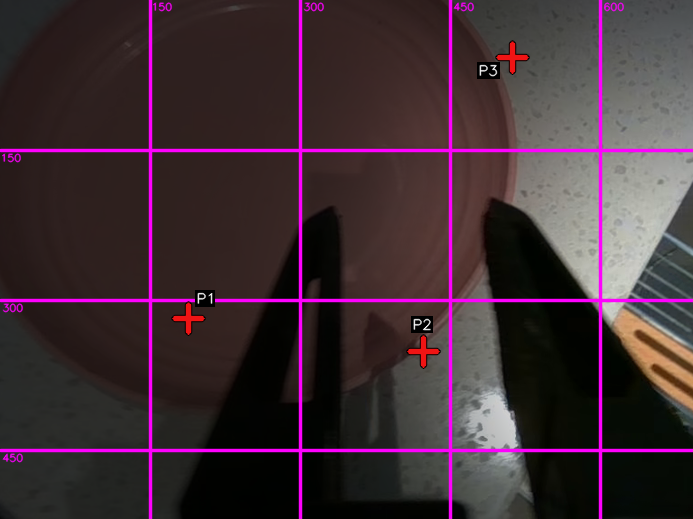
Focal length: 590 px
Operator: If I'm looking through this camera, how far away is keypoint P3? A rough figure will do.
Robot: Depth: 0.25 meters.
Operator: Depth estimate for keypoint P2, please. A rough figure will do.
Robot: Roughly 0.22 meters.
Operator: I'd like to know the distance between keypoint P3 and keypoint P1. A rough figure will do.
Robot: About 0.17 meters, straight-line.
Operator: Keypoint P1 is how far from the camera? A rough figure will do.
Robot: About 0.22 meters from the camera.
